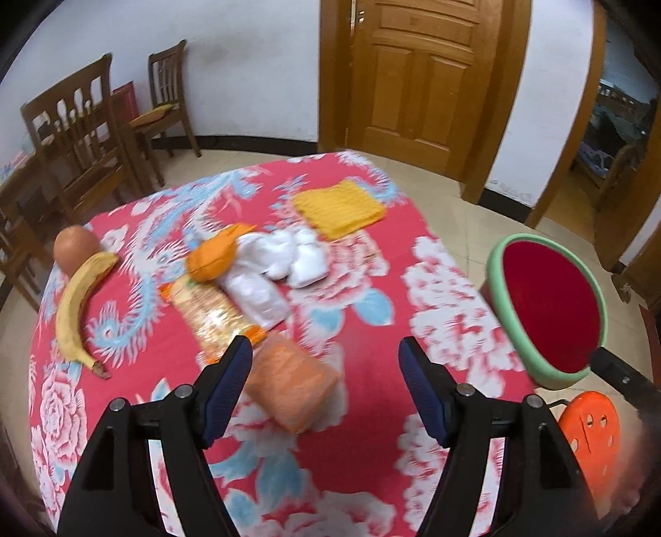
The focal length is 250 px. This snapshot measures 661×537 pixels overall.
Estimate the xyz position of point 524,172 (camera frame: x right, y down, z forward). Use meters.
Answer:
(1.036, -0.538, 0.975)

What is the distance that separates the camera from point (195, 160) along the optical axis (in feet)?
4.992

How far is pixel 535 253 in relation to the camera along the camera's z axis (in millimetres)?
323

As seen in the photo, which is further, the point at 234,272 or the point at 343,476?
the point at 234,272

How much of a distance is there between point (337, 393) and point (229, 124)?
5.810 ft

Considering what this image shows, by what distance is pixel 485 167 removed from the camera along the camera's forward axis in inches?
41.65

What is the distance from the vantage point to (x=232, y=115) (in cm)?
133.5

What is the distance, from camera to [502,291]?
0.800 feet

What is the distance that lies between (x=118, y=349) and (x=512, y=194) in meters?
1.627

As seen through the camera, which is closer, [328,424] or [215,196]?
[328,424]

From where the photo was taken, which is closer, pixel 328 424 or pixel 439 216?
pixel 328 424

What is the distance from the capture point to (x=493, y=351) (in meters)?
0.188

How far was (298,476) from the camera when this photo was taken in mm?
131

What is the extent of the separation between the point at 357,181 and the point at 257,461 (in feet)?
1.114

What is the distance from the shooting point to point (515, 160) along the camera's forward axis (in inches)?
37.51

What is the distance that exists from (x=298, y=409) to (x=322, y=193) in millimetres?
238

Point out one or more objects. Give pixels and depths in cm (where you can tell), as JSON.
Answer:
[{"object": "round orange-brown fruit", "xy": [74, 248]}, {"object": "flat white packet", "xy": [258, 295], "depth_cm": 18.6}, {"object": "clear-wrapped cracker sleeve", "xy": [215, 316]}, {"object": "orange packet", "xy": [291, 384], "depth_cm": 13.0}, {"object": "red floral tablecloth", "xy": [446, 289], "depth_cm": 22.8}, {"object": "orange pouch", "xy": [217, 256], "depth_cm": 17.3}]

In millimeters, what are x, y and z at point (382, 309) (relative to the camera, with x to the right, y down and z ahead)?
(46, 30, 214)
